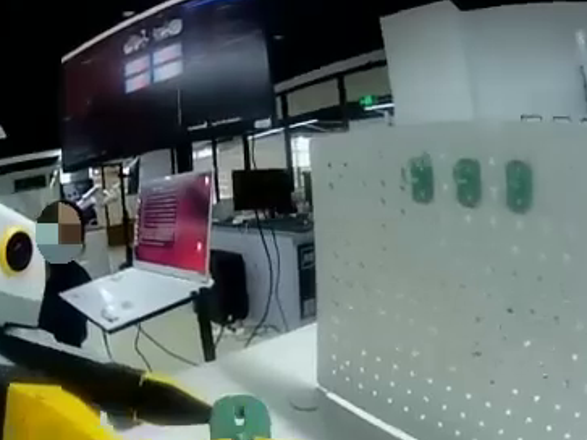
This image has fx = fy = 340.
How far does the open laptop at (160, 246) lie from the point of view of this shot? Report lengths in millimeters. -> 811 mm
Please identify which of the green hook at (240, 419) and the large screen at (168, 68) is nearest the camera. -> the green hook
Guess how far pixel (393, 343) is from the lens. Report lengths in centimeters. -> 37.7 cm
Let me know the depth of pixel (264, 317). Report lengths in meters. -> 2.525 m
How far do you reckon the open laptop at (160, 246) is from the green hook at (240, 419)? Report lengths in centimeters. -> 76.1 cm
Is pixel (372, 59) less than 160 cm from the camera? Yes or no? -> no
